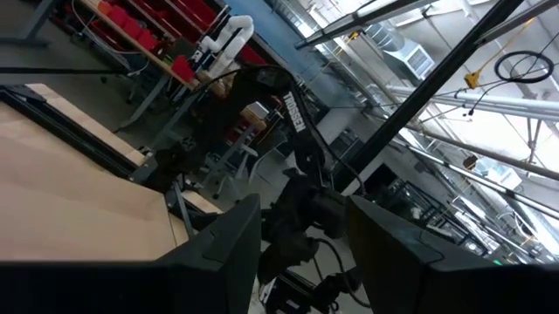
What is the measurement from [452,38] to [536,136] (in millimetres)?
1556

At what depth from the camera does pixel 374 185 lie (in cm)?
460.4

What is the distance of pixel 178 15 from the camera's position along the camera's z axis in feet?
11.868

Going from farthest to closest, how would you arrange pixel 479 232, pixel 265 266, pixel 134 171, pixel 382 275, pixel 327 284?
pixel 479 232 → pixel 327 284 → pixel 134 171 → pixel 265 266 → pixel 382 275

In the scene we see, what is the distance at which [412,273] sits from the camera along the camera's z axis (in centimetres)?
6.3

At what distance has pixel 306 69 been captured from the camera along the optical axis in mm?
4833

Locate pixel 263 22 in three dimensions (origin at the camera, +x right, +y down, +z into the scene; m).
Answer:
(-0.292, -2.255, 4.605)

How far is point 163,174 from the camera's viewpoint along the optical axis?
0.695 metres

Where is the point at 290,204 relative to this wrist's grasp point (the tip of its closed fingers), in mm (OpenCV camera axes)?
(6, 61, 400)

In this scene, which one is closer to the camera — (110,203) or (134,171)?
(110,203)

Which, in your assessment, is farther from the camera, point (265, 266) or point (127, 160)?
point (127, 160)

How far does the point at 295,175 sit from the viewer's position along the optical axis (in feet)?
1.737

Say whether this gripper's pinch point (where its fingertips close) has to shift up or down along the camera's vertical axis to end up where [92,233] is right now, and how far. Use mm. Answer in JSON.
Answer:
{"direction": "down", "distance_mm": 62}

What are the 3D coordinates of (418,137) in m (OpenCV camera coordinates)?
(2.236, -0.366, 4.573)

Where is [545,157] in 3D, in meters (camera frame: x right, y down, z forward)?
(3.106, -0.029, 3.287)

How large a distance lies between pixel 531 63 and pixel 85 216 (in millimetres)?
3179

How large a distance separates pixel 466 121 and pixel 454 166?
0.832 metres

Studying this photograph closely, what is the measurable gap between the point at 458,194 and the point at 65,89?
17.590ft

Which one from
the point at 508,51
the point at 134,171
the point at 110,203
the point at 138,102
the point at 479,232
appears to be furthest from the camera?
the point at 479,232

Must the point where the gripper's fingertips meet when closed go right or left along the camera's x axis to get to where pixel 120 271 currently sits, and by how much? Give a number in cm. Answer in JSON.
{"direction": "left", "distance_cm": 3.0}

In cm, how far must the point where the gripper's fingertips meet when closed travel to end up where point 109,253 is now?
28.7

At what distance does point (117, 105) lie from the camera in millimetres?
3233

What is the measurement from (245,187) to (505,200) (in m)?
3.838

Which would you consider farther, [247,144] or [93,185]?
[247,144]

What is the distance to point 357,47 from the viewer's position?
13.876 feet

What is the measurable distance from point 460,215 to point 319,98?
2952 mm

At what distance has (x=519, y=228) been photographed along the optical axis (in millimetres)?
4110
